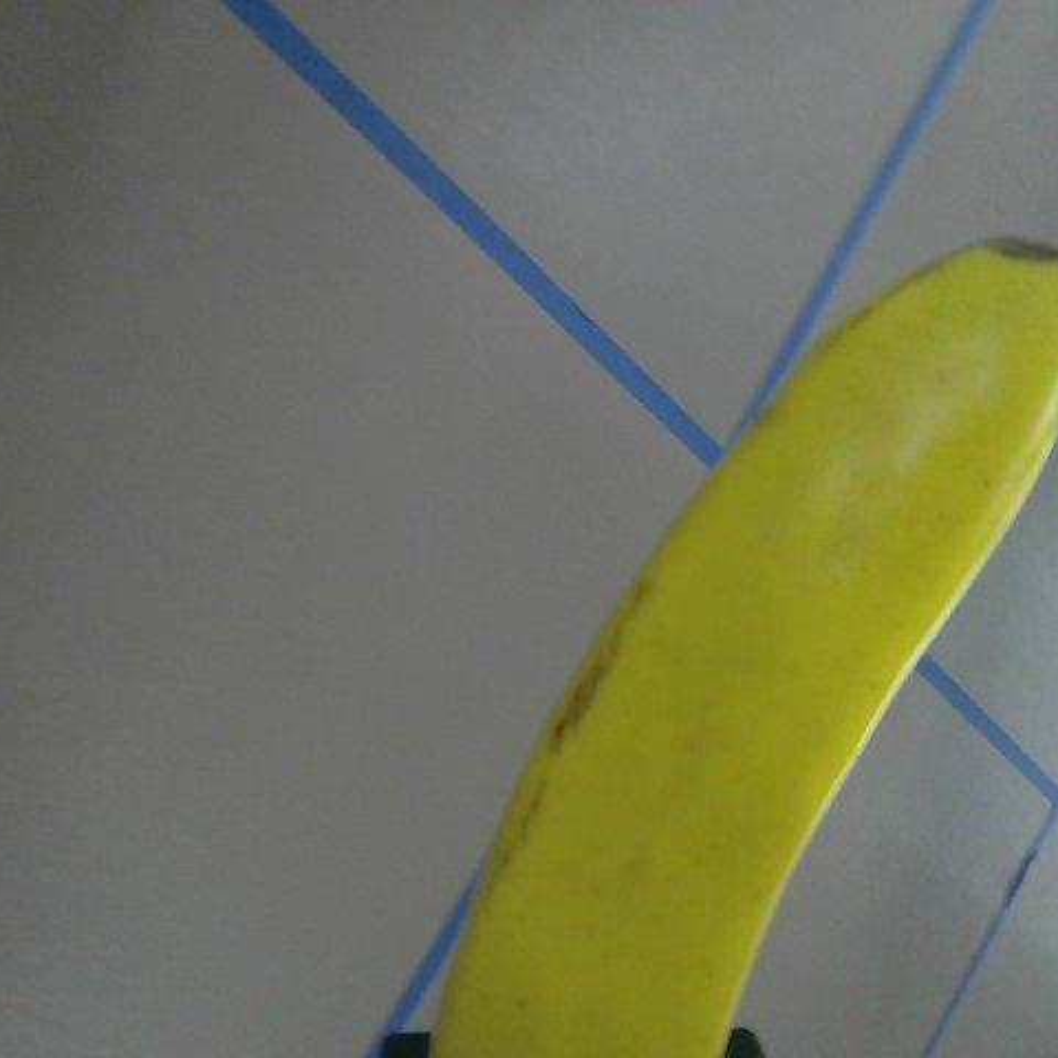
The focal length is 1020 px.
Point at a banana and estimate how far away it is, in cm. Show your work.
Pixel: (721, 706)
Endpoints: (630, 591), (873, 724)
Apparent size = sqrt((873 - 630)^2 + (724 - 591)^2) = 277 px
Actual size ≈ 3.0 cm
Distance = focal length * actual size / apparent size = 1020 * 3.0 / 277 = 11.0 cm
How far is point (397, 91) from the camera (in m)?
0.309
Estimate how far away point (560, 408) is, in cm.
37.0
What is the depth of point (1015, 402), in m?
0.111
